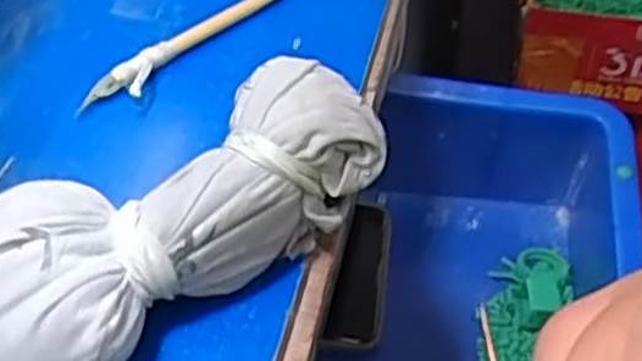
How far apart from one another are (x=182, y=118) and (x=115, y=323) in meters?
0.102

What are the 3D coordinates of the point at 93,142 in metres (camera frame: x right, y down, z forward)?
(-0.081, -0.014, 0.313)

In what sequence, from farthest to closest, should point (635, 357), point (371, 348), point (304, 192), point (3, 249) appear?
point (371, 348) > point (304, 192) > point (3, 249) > point (635, 357)

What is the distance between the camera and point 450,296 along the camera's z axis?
432 mm

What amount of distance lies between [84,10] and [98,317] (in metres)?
0.171

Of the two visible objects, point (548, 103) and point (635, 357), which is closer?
point (635, 357)

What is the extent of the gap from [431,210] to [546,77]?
10.44 inches

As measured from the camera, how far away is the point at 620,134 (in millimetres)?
416

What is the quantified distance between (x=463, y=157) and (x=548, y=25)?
0.241 meters

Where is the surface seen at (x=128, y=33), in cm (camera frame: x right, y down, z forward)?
(-7.7, -5.9, 35.1)

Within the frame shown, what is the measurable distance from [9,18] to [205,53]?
3.44 inches

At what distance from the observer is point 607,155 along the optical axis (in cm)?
42.4

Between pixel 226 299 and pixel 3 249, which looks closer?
pixel 3 249

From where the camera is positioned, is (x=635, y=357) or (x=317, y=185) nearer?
(x=635, y=357)

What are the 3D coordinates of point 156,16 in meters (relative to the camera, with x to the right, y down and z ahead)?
(-0.067, -0.067, 0.356)

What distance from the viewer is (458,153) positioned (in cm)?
44.3

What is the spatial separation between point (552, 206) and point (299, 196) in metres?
0.232

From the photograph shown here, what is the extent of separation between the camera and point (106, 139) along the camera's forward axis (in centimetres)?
31.4

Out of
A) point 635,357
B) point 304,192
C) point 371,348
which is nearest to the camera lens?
point 635,357

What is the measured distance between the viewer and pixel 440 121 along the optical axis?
427mm

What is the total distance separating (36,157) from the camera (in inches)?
12.17

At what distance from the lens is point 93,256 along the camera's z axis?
0.243 meters

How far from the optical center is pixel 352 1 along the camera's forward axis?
355 millimetres
